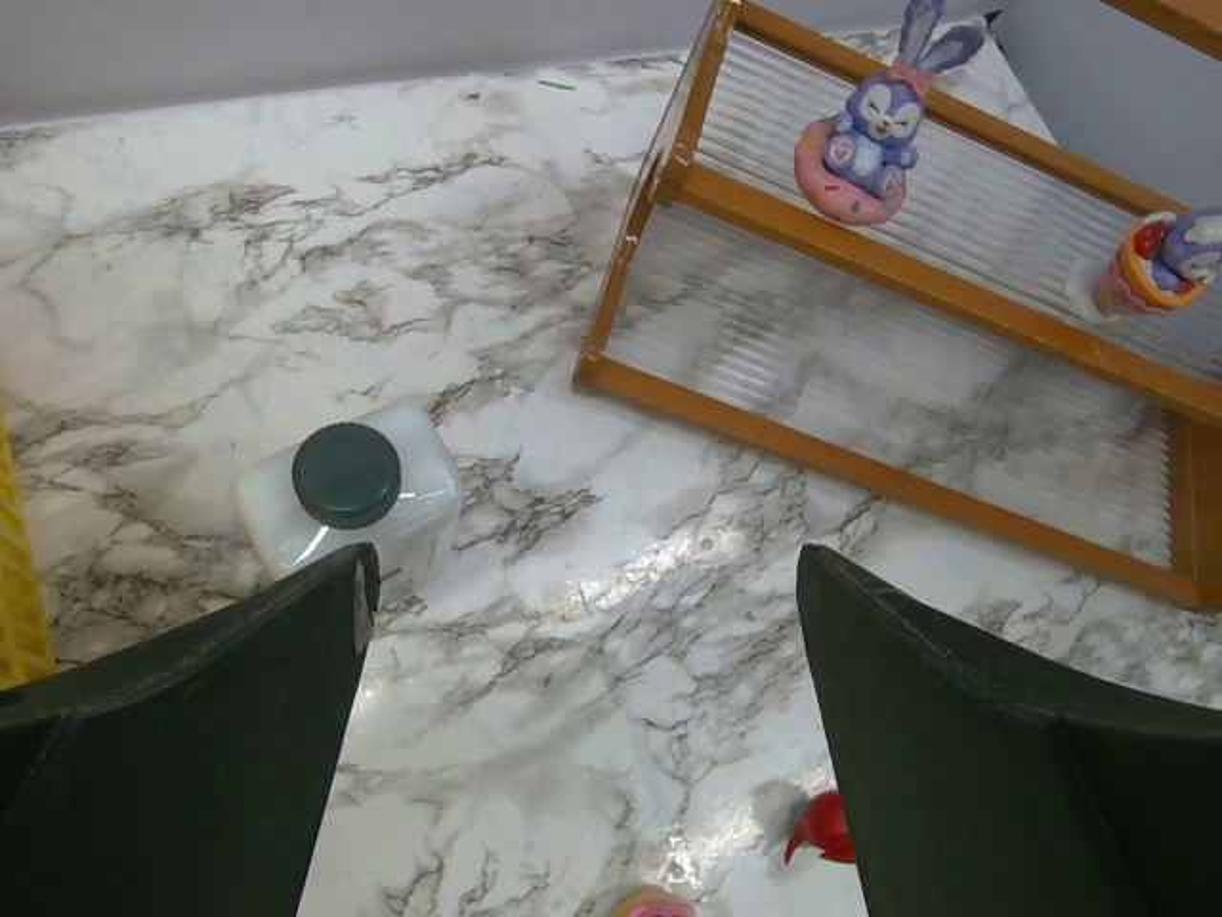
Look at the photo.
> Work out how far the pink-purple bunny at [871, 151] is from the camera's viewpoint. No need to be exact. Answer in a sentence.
The image puts the pink-purple bunny at [871, 151] at a depth of 36 cm.
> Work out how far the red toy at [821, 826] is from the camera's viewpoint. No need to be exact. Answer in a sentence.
The image puts the red toy at [821, 826] at a depth of 40 cm.
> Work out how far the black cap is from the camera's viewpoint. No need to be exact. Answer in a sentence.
The image puts the black cap at a depth of 25 cm.
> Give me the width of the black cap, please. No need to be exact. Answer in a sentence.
In reality, the black cap is 3 cm wide.
